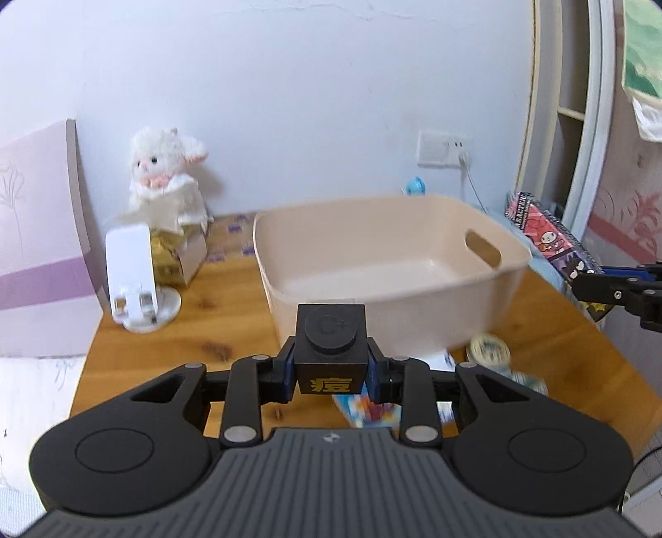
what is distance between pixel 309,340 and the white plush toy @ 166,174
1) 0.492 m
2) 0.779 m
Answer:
1
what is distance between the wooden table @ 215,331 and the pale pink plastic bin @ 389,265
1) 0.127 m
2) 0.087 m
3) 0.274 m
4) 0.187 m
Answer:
3
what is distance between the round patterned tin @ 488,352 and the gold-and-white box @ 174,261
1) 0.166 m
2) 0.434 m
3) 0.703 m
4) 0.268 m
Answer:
2
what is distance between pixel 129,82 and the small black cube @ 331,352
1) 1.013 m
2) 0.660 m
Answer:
2
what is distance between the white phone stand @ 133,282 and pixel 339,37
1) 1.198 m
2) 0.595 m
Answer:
2
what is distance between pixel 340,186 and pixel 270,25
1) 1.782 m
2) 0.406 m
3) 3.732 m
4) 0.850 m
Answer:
2
